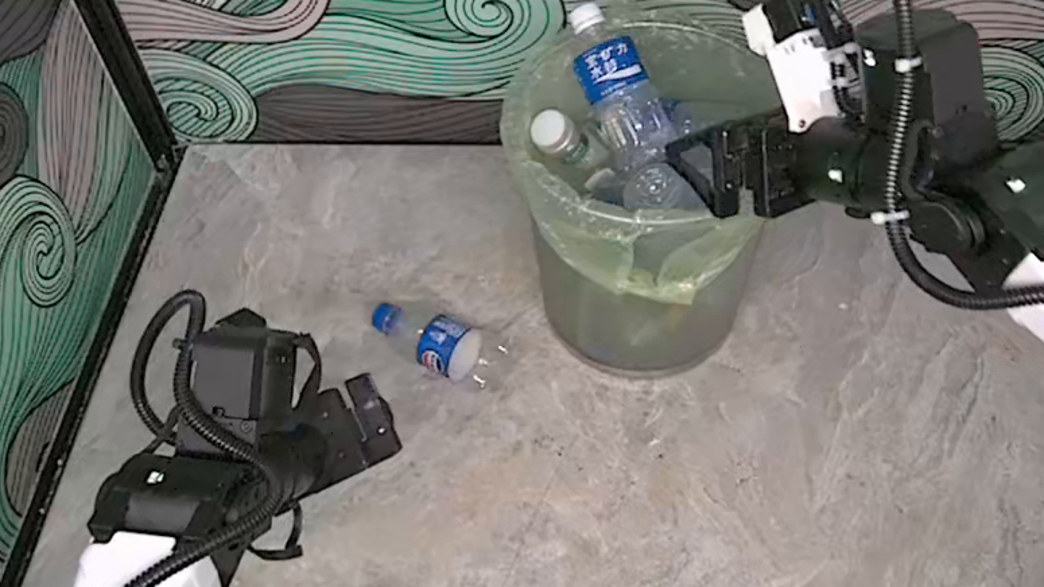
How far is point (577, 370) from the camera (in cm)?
102.5
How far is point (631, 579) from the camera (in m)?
0.88
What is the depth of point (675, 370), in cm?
102.5
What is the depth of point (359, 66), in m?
1.21
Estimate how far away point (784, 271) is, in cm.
111.9
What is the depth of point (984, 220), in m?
0.52
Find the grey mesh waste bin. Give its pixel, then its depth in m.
(606, 322), 0.965 m
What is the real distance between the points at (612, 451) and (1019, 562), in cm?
38.7
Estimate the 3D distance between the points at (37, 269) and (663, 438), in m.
0.66
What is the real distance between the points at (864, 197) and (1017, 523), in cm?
48.2
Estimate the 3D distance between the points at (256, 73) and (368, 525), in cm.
57.3
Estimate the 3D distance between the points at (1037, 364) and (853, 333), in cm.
19.1
